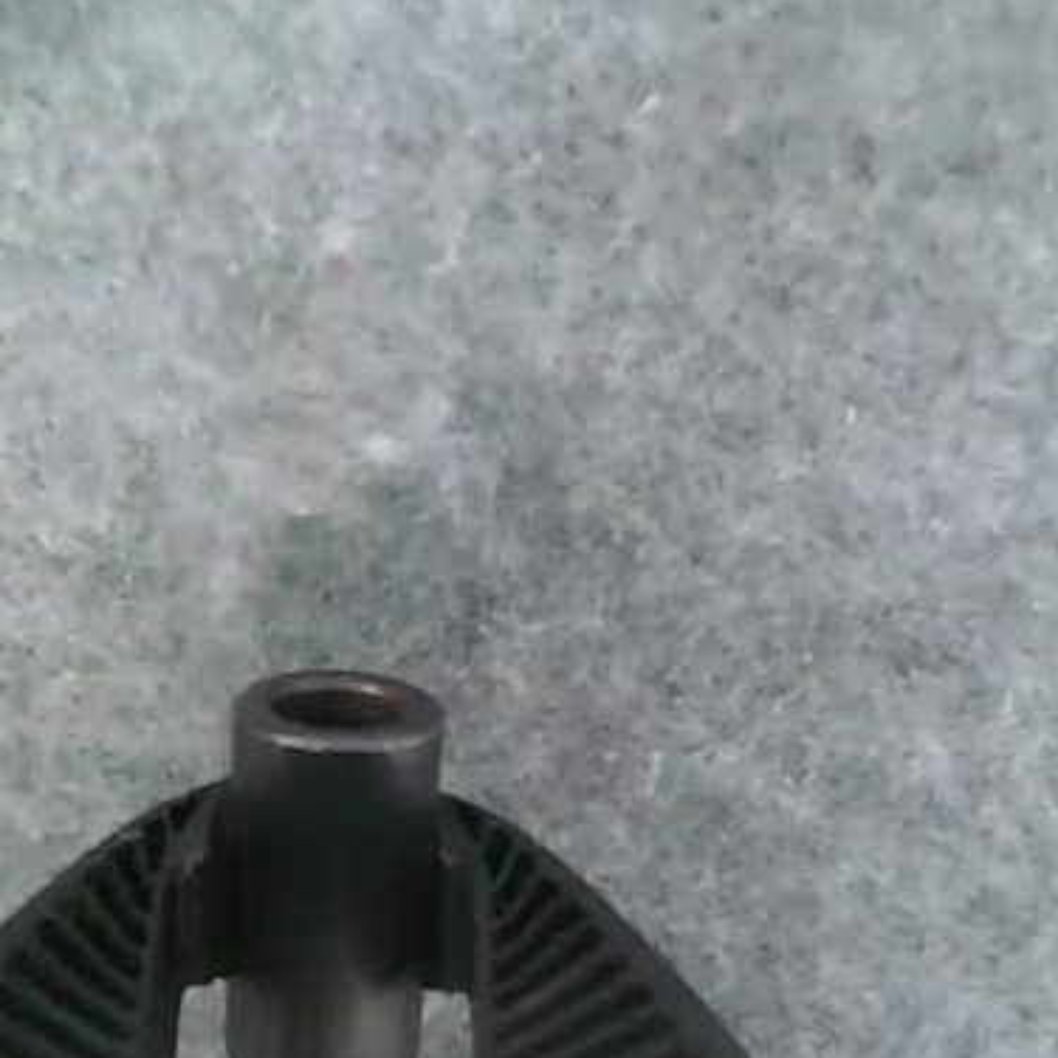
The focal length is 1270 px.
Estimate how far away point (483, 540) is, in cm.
13.9
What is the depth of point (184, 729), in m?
0.137
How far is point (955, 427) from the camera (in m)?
0.144
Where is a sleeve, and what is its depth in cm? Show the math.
Pixel: (331, 788)
Edges: (204, 885), (452, 885)
Size in pixels = 452 - 204 = 248 px
Real size ~ 2.2 cm
Distance = focal length * real size / size in pixels = 1270 * 2.2 / 248 = 11.3 cm
